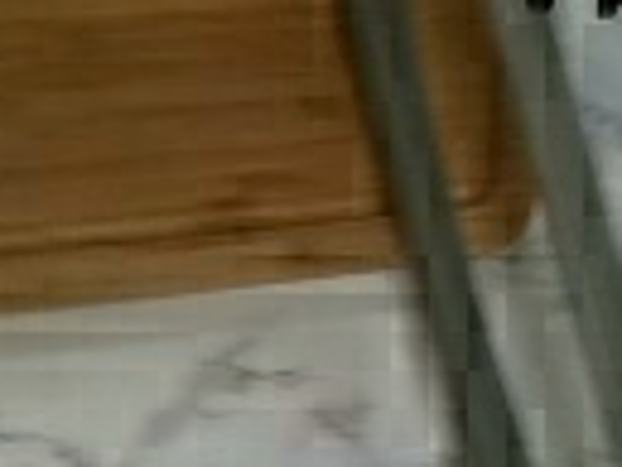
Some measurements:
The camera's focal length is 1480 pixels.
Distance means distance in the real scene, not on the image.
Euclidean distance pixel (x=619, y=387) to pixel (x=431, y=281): 7.0 centimetres
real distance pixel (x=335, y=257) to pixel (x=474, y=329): 4.7 centimetres
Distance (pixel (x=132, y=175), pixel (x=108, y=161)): 0.8 centimetres
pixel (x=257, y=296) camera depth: 45.5 centimetres
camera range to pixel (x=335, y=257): 44.4 centimetres
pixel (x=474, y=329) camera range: 43.4 centimetres
